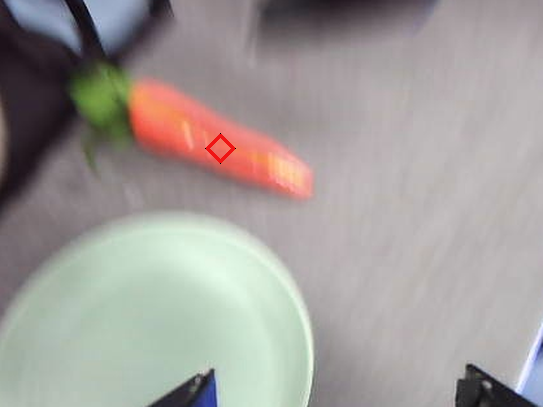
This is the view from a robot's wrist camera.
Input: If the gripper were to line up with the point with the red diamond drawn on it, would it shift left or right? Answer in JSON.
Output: {"value": "left"}
